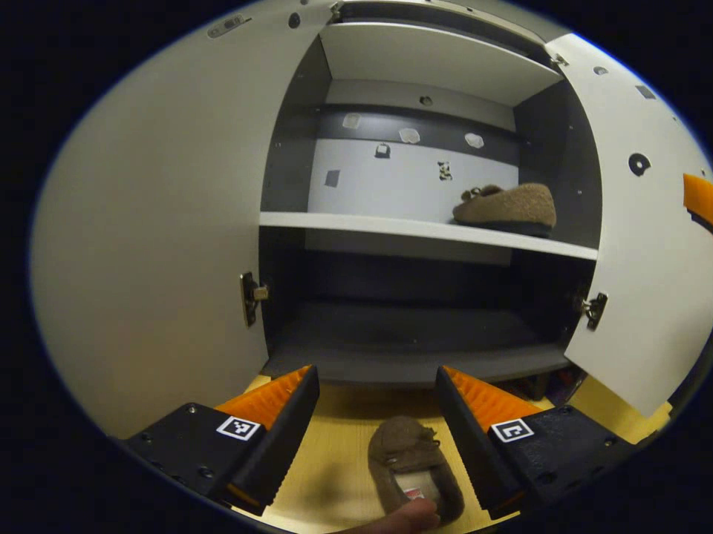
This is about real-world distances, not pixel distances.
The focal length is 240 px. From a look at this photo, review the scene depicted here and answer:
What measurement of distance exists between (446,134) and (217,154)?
19.08 inches

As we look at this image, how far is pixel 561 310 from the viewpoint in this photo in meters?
0.282

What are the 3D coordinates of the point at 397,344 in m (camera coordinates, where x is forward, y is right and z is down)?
(0.332, 0.060, 0.131)

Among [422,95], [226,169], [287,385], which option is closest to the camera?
[287,385]

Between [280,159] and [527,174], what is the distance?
0.508 meters

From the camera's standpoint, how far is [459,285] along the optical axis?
1.629ft

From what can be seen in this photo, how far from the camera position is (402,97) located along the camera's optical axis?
1.342ft

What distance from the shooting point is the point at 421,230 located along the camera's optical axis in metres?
0.228

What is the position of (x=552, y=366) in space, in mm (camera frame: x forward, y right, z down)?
(227, 282, 167)

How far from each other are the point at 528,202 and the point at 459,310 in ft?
0.999

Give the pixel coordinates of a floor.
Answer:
(341,463)

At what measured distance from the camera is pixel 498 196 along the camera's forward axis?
29.2 cm

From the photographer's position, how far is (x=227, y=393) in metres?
0.175

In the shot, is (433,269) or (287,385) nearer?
(287,385)

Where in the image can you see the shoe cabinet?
(424, 222)

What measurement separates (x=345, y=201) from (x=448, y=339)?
1.215ft

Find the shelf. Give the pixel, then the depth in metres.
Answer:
[479,234], 0.221 metres

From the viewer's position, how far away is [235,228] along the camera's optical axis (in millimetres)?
196

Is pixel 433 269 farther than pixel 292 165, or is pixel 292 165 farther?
pixel 433 269

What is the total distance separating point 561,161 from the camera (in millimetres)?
273
